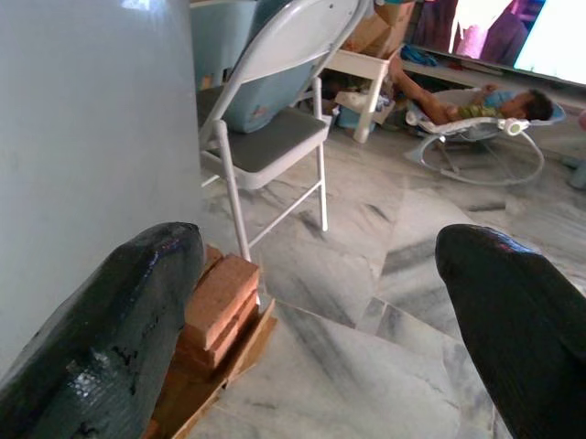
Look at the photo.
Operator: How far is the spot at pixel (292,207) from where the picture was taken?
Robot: around 40.0 in
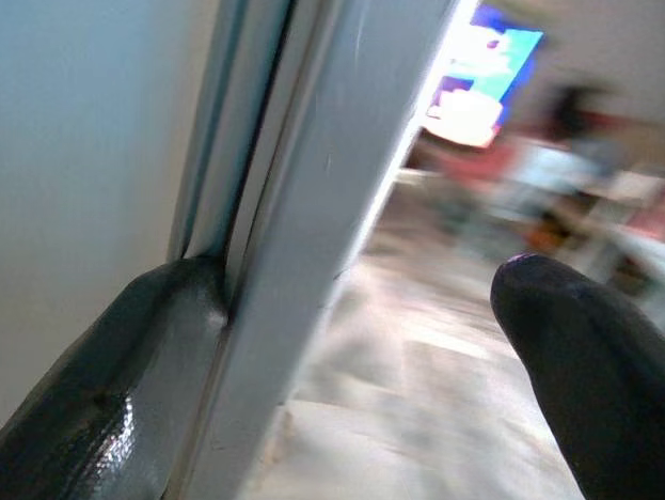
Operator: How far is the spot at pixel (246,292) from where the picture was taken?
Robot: around 3.7 in
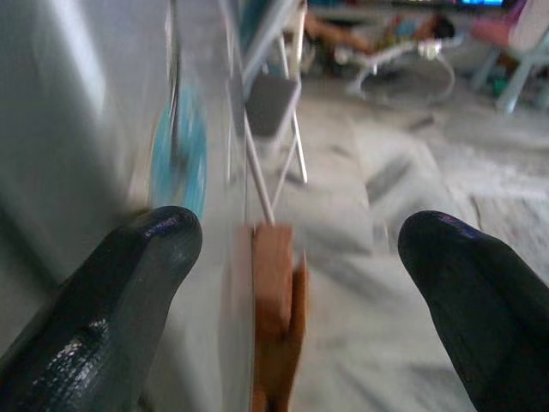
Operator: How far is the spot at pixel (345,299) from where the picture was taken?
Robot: around 35.1 in
